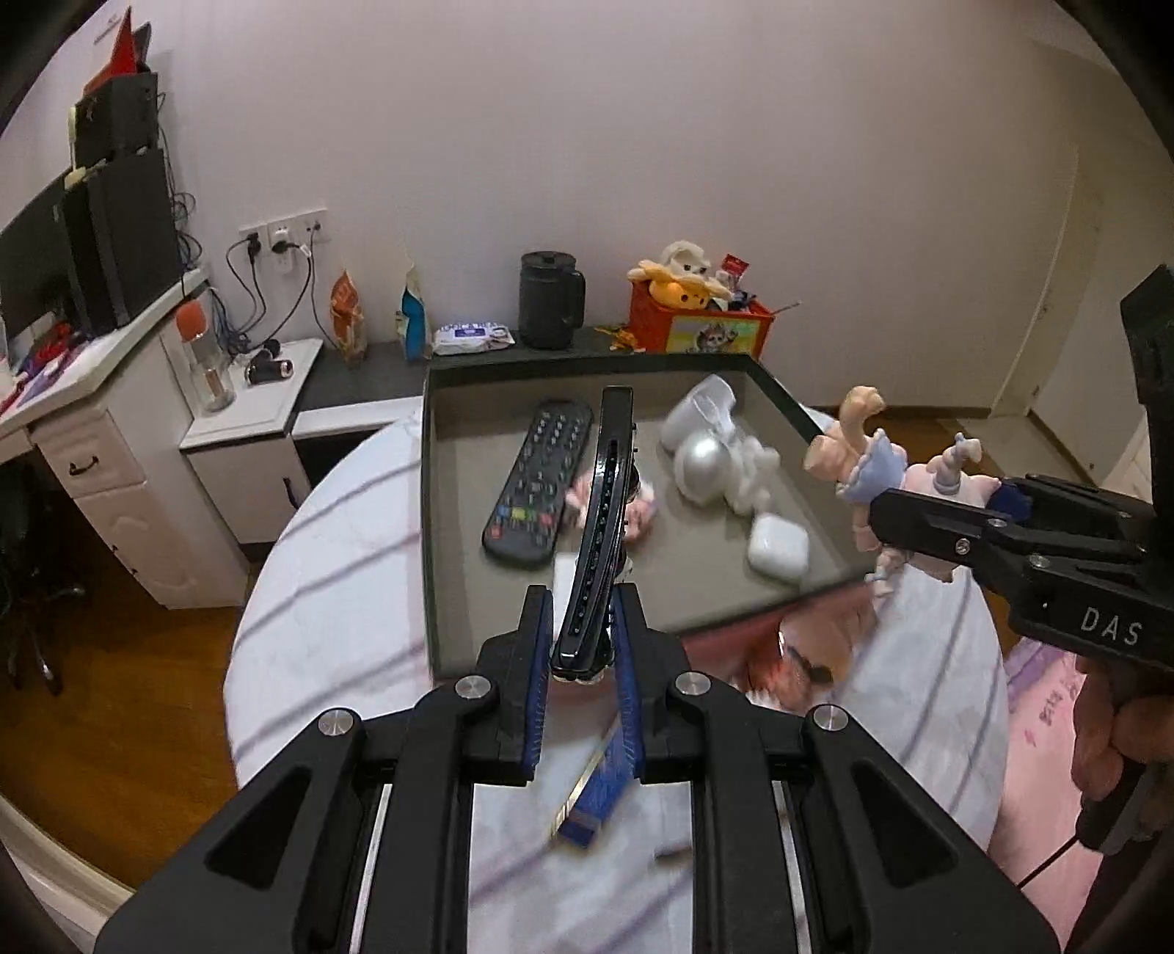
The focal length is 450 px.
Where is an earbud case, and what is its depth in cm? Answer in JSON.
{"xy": [778, 547], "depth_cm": 26.6}
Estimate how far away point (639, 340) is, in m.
1.12
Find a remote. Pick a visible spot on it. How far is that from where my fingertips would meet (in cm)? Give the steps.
Where the fingertips would meet: pixel (575, 601), depth ≈ 13.1 cm
Remote: pixel (538, 486), depth ≈ 29.5 cm
Ahead = object depth - fingertip depth = 29.5 - 13.1 = 16.4 cm
Right of the fingertips ≈ -2.4 cm
Down from the fingertips ≈ -3.3 cm
Total distance = √(ahead² + right² + down²) = √(16.4² + (-2.4)² + (-3.3)²) = 16.9 cm
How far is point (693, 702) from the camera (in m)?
0.07
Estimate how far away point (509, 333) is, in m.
1.09
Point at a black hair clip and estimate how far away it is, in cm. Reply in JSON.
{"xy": [605, 514], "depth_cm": 13.2}
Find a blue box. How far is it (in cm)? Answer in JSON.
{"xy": [597, 793], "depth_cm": 16.8}
